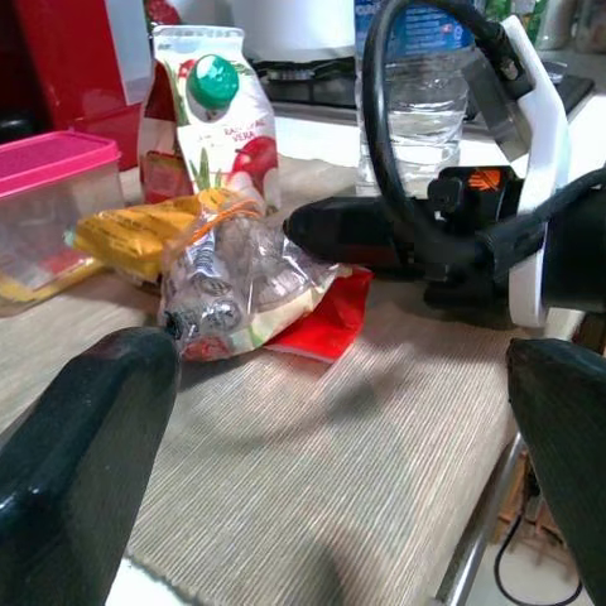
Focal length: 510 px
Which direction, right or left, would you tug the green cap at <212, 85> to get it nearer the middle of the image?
right

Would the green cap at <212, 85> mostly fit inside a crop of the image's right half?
no

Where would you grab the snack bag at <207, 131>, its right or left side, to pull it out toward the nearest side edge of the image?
left

